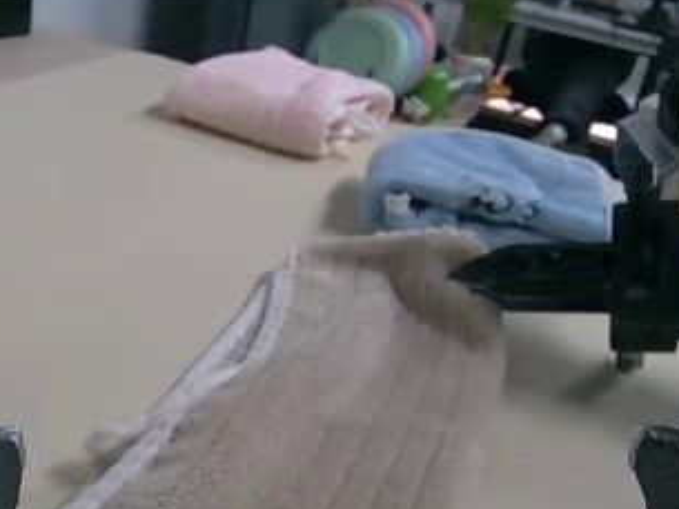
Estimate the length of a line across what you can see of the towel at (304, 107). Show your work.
True size ≈ 16.2 cm
Edges: (189, 70), (377, 132)
Size in the image = sqrt((377 - 189)^2 + (132 - 70)^2) = 198 px
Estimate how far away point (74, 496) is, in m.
0.265
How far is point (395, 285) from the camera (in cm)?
44.5
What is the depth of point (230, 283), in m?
0.422
